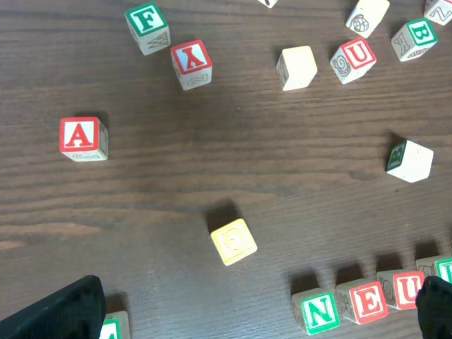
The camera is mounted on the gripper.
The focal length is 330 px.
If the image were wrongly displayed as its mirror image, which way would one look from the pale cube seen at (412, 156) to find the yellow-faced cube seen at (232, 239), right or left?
right
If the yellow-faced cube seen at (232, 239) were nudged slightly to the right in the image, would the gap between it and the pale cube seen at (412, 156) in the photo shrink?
yes
